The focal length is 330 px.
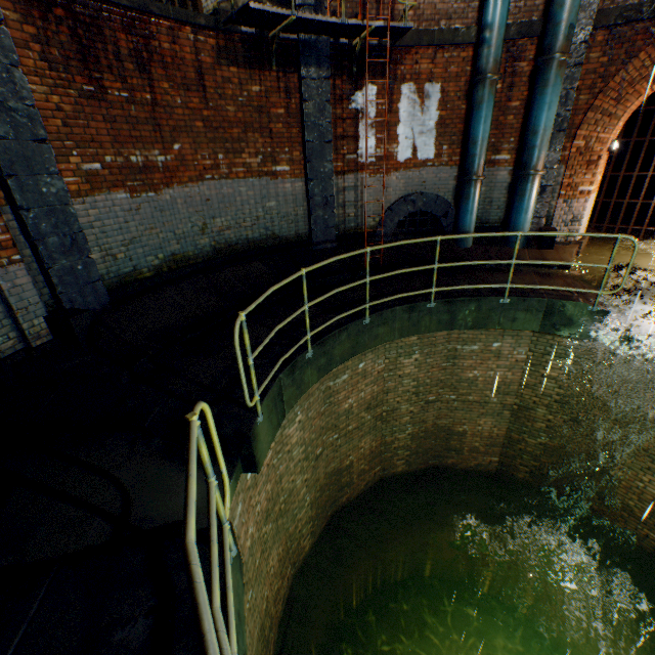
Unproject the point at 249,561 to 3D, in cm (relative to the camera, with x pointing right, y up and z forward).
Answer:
(-105, -314, 439)

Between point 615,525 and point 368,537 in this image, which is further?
point 368,537

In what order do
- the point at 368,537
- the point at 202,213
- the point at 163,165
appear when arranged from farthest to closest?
the point at 368,537 → the point at 202,213 → the point at 163,165

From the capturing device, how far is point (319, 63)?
270 inches

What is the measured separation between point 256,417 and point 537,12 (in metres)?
9.83

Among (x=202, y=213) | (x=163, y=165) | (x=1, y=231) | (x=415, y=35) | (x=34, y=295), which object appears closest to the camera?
(x=1, y=231)

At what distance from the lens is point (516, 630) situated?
33.1ft

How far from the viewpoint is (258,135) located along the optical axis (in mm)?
6965

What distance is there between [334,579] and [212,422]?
9353 mm

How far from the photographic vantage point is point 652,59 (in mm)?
6484

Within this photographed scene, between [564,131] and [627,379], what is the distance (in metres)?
5.60

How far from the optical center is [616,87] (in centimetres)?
687

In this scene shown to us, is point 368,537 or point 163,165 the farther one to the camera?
point 368,537

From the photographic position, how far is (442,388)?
7754mm

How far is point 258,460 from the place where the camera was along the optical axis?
373cm

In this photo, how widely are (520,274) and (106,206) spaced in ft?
27.0

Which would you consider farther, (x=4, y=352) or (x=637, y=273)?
(x=637, y=273)

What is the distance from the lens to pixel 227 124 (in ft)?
21.4

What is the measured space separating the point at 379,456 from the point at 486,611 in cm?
738

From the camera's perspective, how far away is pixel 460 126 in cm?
802

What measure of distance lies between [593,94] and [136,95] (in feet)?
30.2

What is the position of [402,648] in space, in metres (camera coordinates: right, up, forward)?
(2.33, -9.96, 10.16)

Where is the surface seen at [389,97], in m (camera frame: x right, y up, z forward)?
(1.45, 5.40, 7.69)
